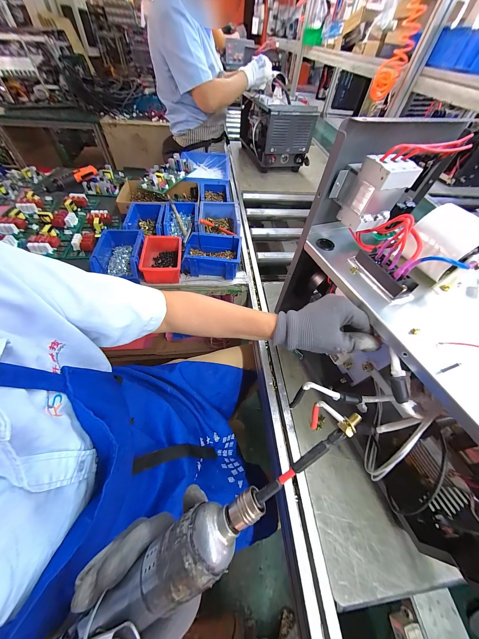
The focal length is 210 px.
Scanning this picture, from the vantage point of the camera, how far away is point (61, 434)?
200mm

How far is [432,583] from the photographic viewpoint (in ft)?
0.990

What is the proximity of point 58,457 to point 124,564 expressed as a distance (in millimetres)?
110

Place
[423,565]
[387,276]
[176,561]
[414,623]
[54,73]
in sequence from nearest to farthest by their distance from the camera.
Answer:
[176,561]
[387,276]
[423,565]
[414,623]
[54,73]

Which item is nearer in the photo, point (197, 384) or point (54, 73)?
point (197, 384)

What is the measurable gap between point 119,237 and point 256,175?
2.741ft

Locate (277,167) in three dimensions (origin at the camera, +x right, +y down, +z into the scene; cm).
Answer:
(20.1, -80.3, 109.5)

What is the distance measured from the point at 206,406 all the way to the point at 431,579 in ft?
1.458

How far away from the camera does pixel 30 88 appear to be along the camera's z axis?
4.575 feet

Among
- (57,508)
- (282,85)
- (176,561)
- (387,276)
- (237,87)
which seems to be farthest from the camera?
(282,85)

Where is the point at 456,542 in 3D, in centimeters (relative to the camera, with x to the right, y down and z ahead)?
(28.9, 29.6, 27.5)

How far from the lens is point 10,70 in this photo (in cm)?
130.5

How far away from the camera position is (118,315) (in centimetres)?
26.4

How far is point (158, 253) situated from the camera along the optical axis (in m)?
0.611

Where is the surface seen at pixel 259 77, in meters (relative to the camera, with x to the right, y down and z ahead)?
(0.086, -1.019, 0.872)

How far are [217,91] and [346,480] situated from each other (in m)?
1.315

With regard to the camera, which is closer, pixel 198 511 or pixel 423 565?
pixel 198 511

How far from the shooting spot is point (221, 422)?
0.520m

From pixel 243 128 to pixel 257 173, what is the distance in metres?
0.312

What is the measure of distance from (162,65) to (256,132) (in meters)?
0.486

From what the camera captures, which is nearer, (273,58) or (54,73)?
(273,58)

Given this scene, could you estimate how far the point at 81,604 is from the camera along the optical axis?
0.149 metres

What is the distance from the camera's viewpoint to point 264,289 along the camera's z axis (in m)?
0.622
